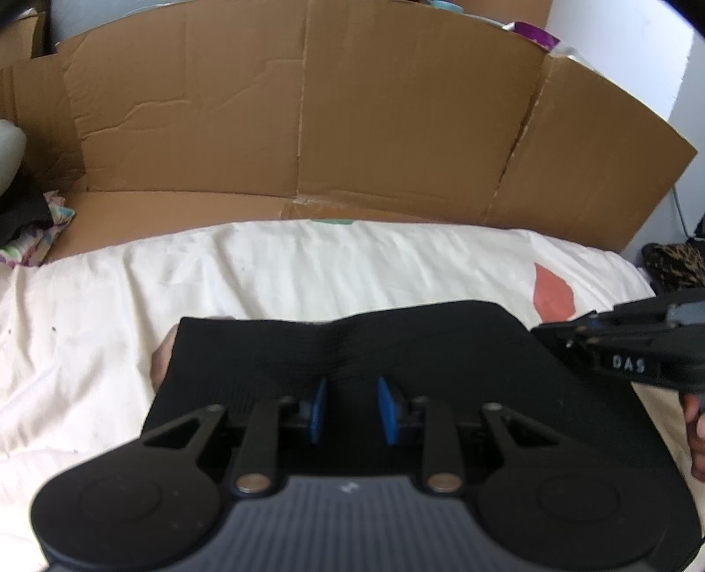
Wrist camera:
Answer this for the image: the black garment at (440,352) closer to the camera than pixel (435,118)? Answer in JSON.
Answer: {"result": true}
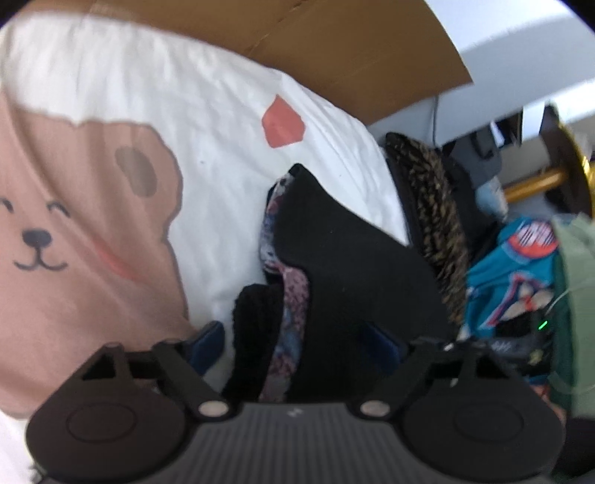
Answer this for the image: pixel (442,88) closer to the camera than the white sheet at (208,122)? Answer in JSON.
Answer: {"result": false}
